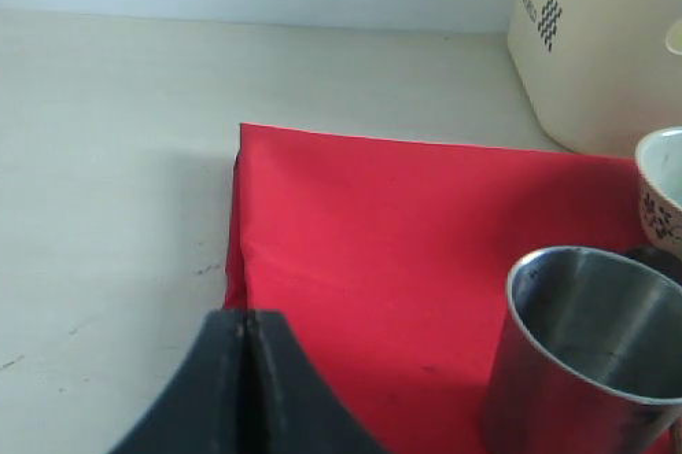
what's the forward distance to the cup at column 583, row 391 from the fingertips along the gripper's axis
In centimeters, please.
9.1 cm
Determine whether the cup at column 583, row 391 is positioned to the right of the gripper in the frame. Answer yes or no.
yes
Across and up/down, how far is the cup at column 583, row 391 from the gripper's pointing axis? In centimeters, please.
right 11.4 cm; down 7.7 cm
